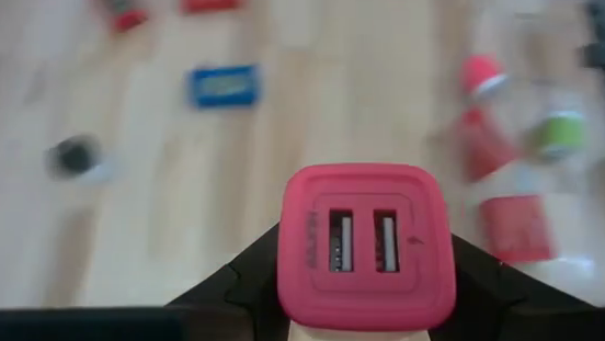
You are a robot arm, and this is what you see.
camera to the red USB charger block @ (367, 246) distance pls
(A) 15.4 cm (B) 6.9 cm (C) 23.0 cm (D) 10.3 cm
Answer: (B) 6.9 cm
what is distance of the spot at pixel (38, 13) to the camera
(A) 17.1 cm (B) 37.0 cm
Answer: (B) 37.0 cm
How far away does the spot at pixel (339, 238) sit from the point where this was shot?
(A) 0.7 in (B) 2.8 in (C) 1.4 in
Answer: (B) 2.8 in
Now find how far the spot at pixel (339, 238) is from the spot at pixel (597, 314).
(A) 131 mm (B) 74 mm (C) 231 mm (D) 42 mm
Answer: (D) 42 mm
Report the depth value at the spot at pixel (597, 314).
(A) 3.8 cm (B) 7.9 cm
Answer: (A) 3.8 cm
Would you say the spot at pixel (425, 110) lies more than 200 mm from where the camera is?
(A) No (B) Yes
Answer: (B) Yes
